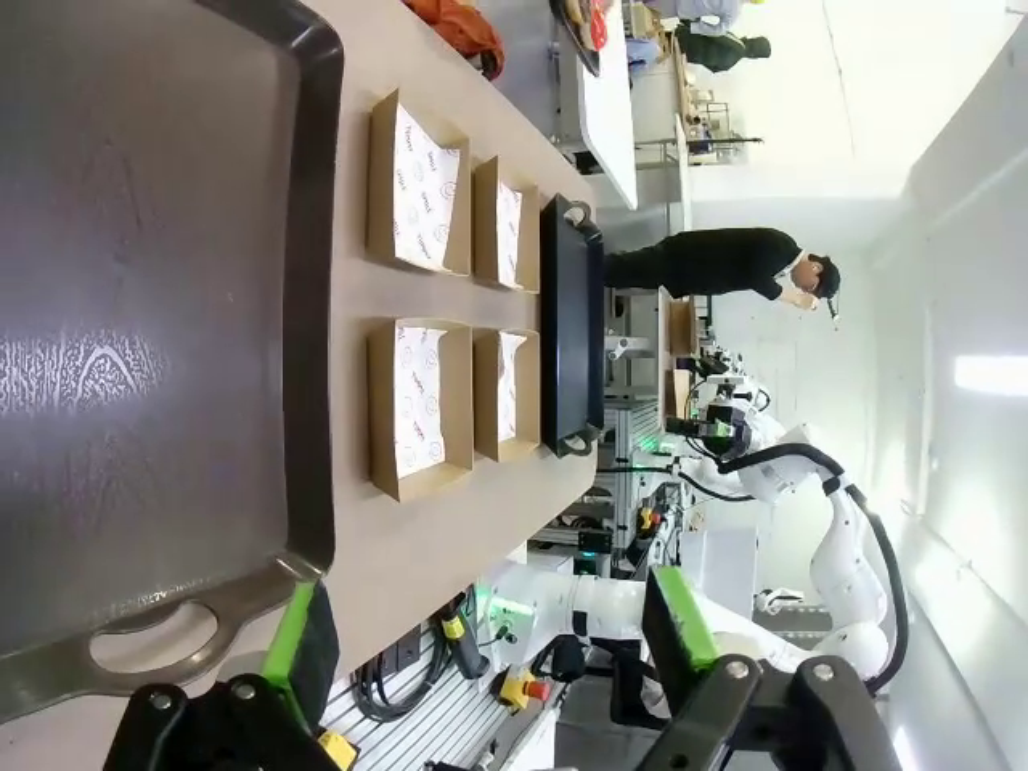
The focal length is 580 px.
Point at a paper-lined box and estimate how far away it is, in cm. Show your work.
Pixel: (420, 357)
Endpoints: (418, 318), (423, 495)
Span in the image = sqrt((423 - 418)^2 + (495 - 318)^2) = 177 px
Actual span ≈ 15.5 cm
Depth = focal length * actual span / span in the image = 580 * 15.5 / 177 = 50.8 cm
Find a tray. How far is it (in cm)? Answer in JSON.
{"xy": [169, 124], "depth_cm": 26.2}
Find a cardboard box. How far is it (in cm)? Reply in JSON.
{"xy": [490, 172], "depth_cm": 60.4}
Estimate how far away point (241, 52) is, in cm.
30.3
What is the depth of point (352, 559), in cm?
43.9
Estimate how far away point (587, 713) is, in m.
3.660
